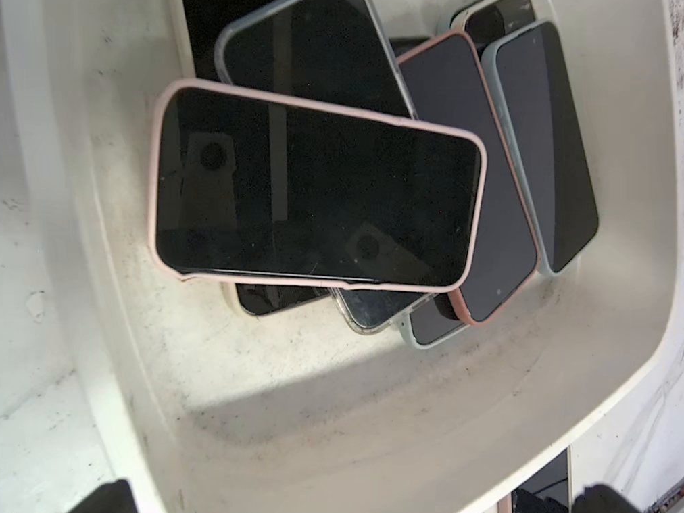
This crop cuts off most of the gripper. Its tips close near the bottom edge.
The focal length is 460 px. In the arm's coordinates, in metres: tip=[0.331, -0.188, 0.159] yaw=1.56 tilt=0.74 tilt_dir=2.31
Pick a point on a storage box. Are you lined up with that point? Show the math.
Storage box: pixel (284, 428)
Where the gripper would land if lowered straight down: (194, 372)
Gap right in the image ≈ 0.046 m
Gap up in the image ≈ -0.034 m
Image right, in the arm's axes = (cos(yaw), sin(yaw)) = (cos(1.56), sin(1.56)) = (0.011, 1.000)
Image up, in the arm's axes = (-sin(yaw), cos(yaw)) = (-1.000, 0.011)
Move = gap right × image right + gap up × image up = 0.046 × (0.011, 1.000) + (-0.034) × (-1.000, 0.011) = (0.035, 0.046) m
Target = tip + move = (0.331, -0.188) + (0.035, 0.046) = (0.366, -0.142) m
Length of the move = √(0.035² + 0.046²) = 0.058 m
Lined up (within 0.02 m)? 0.058 ≥ 0.02, so no
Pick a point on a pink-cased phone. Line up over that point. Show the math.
Pink-cased phone: pixel (314, 185)
Where the gripper would land if lowered straight down: (194, 372)
Gap right in the image ≈ 0.044 m
Gap up in the image ≈ 0.080 m
Image right, in the arm's axes = (cos(yaw), sin(yaw)) = (cos(1.56), sin(1.56)) = (0.011, 1.000)
Image up, in the arm's axes = (-sin(yaw), cos(yaw)) = (-1.000, 0.011)
Move = gap right × image right + gap up × image up = 0.044 × (0.011, 1.000) + 0.080 × (-1.000, 0.011) = (-0.080, 0.045) m
Target = tip + move = (0.331, -0.188) + (-0.080, 0.045) = (0.251, -0.143) m
Length of the move = √((-0.080)² + 0.045²) = 0.092 m
Lined up before moving (within 0.02 m)? 0.092 ≥ 0.02, so no
